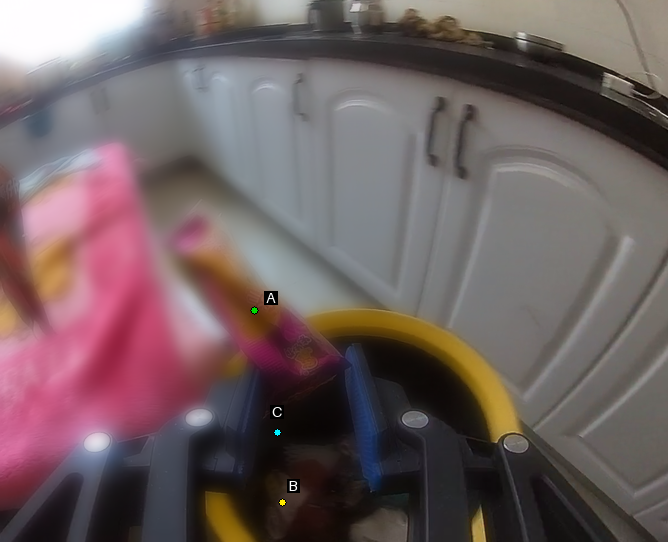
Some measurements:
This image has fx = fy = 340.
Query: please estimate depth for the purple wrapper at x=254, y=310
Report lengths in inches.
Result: 4.3 inches
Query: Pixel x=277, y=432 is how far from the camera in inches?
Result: 15.5 inches
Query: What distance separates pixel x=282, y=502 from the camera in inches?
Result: 11.1 inches
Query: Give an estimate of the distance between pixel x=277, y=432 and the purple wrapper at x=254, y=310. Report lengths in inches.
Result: 13.6 inches
